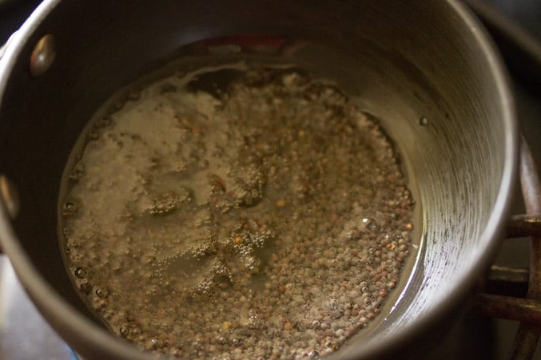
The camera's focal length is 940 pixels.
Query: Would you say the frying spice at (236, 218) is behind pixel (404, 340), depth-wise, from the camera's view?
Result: Yes
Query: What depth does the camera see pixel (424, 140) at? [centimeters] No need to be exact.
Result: Pixel (424, 140) has a depth from the camera of 23 cm.
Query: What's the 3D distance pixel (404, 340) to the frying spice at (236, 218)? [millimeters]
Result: distance from pixel (404, 340) to the frying spice at (236, 218) is roughly 64 mm
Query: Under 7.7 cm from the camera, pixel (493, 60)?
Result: No
